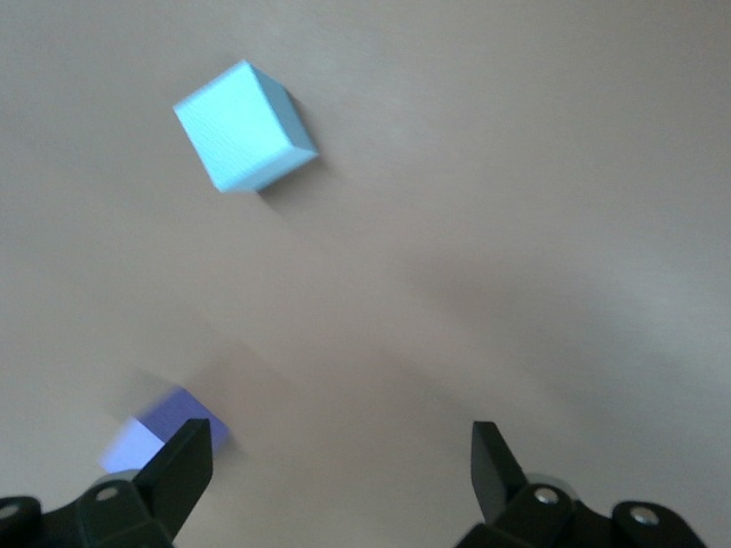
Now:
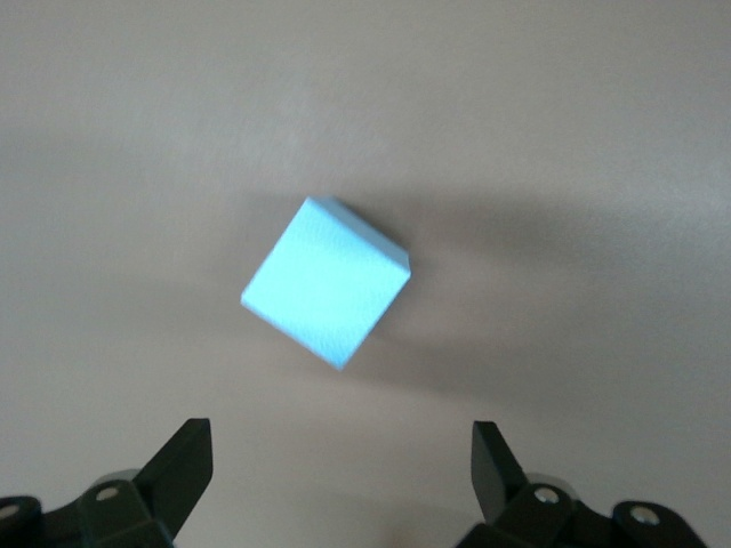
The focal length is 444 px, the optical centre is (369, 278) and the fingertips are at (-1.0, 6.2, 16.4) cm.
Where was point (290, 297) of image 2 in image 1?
[204, 122]
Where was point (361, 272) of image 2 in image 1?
[258, 125]
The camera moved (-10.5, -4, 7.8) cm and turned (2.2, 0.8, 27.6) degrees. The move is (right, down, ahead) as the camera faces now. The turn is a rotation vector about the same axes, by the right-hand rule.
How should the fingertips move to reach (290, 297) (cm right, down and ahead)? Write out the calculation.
Same point in image 1: (204, 122)
Lens distortion: small
Without the rotation = (204, 122) rotated by (-2.2, -0.8, -27.6) degrees = (149, 234)
Shift in x = 149 - 290 = -141 px
Pixels from centre = 149 - 369 = -220 px
Depth = (focal length * move right - pixels from centre * move ahead) / shift = (444 * (-10.5) - (-220) * 7.8) / (-141) = (-4662 - (-1716)) / (-141) = -2946 / (-141) = 20.9 cm
Right of the camera = (x - centre x) * depth / focal length = (290 - 369) * 20.9 / 444 = -3.7 cm
Down from the camera = (y - centre y) * depth / focal length = (297 - 278) * 20.9 / 444 = 0.9 cm
From the fingertips = (right, down, depth) - fingertips = (-3.7, 0.9, 20.9) - (-1.0, 6.2, 16.4) = (-2.7, -5.3, 4.5) cm
If I closed now, would that point be between the fingertips? no
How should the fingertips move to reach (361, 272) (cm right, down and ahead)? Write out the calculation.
Same point in image 1: (258, 125)
Lens distortion: small
Without the rotation = (258, 125) rotated by (-2.2, -0.8, -27.6) degrees = (199, 212)
Shift in x = 199 - 361 = -162 px
Pixels from centre = 199 - 369 = -170 px
Depth = (focal length * move right - pixels from centre * move ahead) / shift = (444 * (-10.5) - (-170) * 7.8) / (-162) = (-4662 - (-1326)) / (-162) = -3336 / (-162) = 20.6 cm
Right of the camera = (x - centre x) * depth / focal length = (361 - 369) * 20.6 / 444 = -0.4 cm
Down from the camera = (y - centre y) * depth / focal length = (272 - 278) * 20.6 / 444 = -0.3 cm
From the fingertips = (right, down, depth) - fingertips = (-0.4, -0.3, 20.6) - (-1.0, 6.2, 16.4) = (0.6, -6.5, 4.2) cm
If I closed now, would that point be between the fingertips? no
